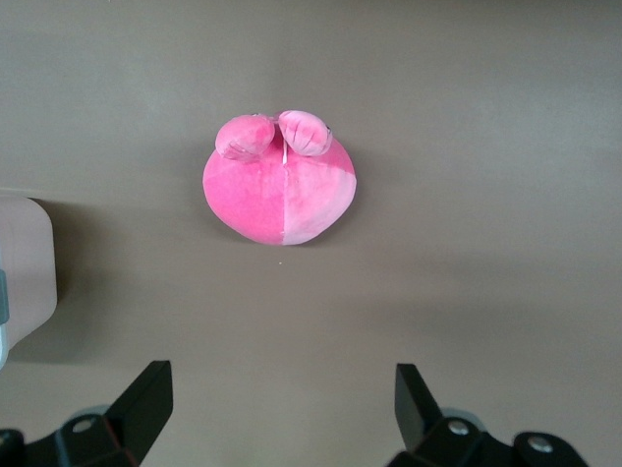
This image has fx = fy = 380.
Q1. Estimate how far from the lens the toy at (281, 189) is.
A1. 40.9 centimetres.

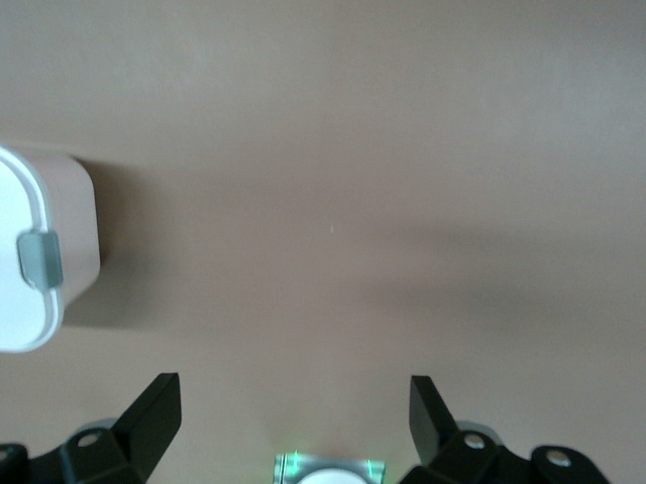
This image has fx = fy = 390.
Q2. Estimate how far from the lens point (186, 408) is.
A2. 64.9 centimetres.

